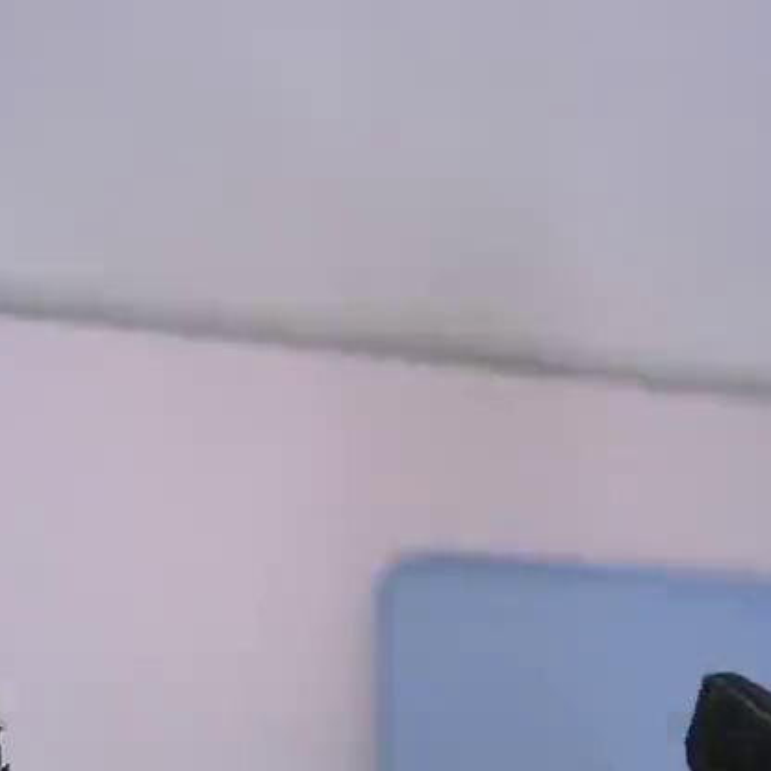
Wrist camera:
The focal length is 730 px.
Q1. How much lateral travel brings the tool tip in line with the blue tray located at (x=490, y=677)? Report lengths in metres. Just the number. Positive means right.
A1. 0.07

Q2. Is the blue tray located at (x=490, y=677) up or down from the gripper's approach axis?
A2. down

